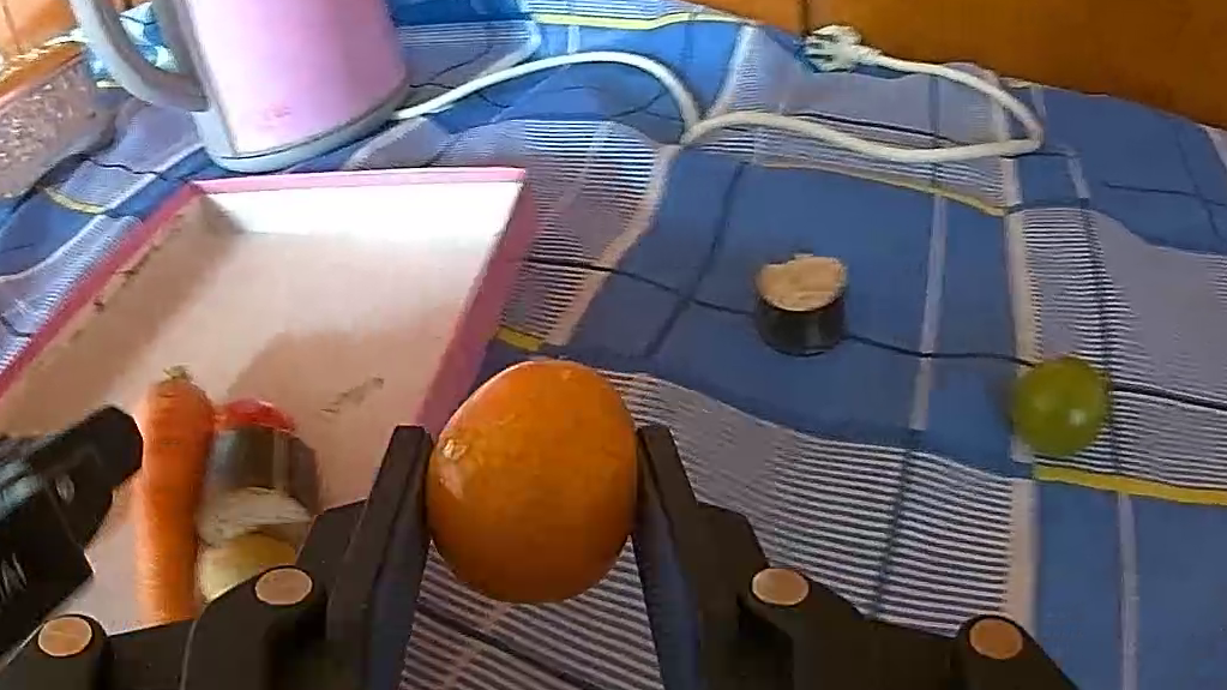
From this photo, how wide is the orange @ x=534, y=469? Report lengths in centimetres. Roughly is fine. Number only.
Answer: 3
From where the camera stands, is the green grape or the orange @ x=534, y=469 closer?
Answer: orange
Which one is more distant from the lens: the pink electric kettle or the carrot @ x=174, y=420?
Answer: pink electric kettle
